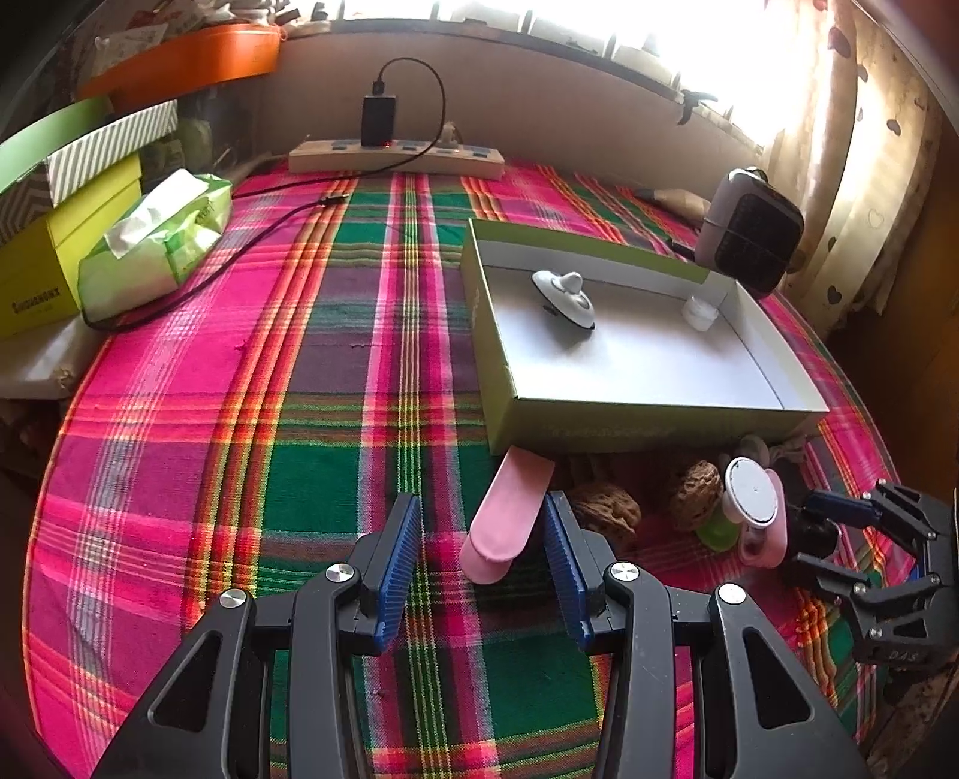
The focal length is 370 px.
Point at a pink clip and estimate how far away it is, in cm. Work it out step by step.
Location: (501, 528)
Edge pixels: (479, 508), (532, 529)
Size in pixels = √((532 − 479)² + (529 − 508)²) = 57 px
Physical size ≈ 1.8 cm
Distance from the camera = focal length × physical size ÷ size in pixels = 370 × 1.8 ÷ 57 = 11.7 cm
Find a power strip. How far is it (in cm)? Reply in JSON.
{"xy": [314, 155], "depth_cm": 31.9}
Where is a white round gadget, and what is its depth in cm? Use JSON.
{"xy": [564, 293], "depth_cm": 19.2}
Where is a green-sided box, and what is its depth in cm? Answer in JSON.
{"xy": [644, 380], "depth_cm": 19.5}
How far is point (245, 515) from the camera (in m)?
0.113
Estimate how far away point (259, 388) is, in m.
0.148
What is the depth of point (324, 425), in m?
0.144
